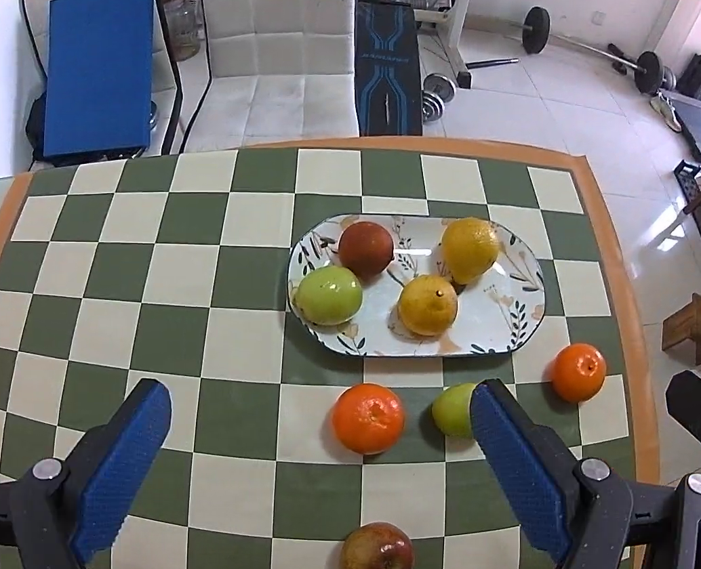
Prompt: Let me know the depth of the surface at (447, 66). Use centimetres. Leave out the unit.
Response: 182.9

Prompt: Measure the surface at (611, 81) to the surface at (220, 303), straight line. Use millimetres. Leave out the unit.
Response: 2693

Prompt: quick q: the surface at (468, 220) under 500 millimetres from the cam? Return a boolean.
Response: true

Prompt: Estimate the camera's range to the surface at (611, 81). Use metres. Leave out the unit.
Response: 1.993

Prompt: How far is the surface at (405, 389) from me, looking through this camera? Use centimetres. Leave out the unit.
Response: 40.0

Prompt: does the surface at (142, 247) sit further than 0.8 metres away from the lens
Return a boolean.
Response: false

